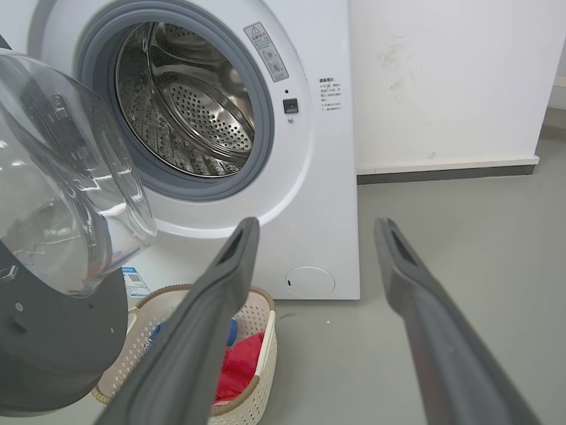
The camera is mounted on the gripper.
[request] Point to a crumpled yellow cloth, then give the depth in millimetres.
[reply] Not visible.
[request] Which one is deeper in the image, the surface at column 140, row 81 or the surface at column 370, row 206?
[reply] The surface at column 370, row 206.
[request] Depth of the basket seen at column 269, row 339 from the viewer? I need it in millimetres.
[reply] 484 mm.
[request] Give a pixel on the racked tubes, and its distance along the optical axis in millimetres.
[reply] Not visible.
